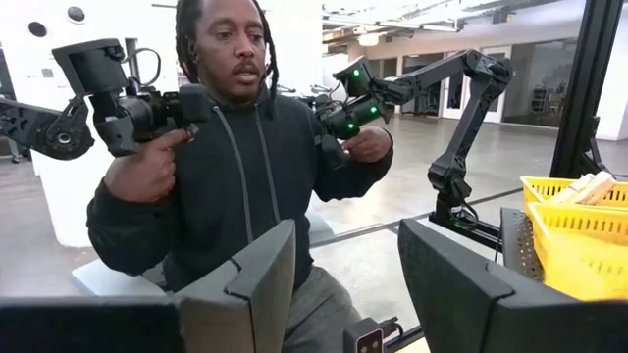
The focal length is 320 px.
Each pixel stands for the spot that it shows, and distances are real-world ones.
Measured point to point, pixel (340, 266) and pixel (9, 213) are 310 cm apart.
Between pixel (453, 111) and pixel (4, 275), the object deeper in the scene is pixel (453, 111).
Between pixel (271, 244) and pixel (340, 266), the more distant from the lens is pixel (340, 266).
The distance from the camera to pixel (492, 23) is 501 cm.
From the lens, pixel (125, 277) is about 71 cm away.
